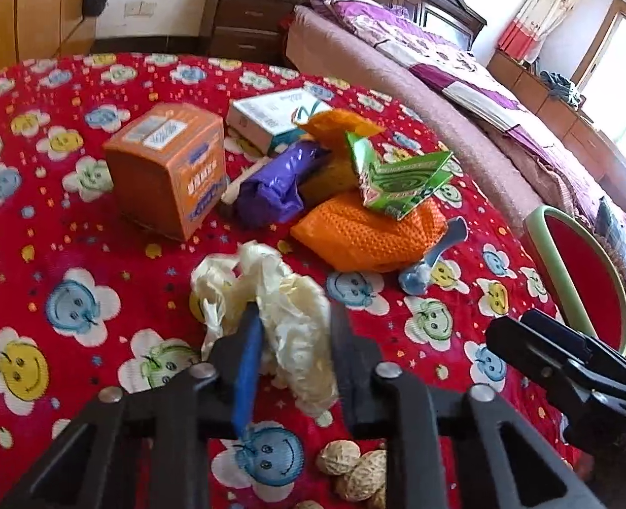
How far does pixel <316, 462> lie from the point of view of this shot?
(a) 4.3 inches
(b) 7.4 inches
a
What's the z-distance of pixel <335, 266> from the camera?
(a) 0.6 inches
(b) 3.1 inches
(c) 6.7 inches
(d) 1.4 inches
c
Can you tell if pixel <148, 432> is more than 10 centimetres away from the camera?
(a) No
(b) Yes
a
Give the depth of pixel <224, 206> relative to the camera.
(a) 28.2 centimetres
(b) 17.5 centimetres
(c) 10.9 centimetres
b
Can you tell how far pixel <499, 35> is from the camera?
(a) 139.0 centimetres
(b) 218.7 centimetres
b
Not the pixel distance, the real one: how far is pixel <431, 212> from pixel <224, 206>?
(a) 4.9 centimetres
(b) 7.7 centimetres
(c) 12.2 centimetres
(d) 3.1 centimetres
c
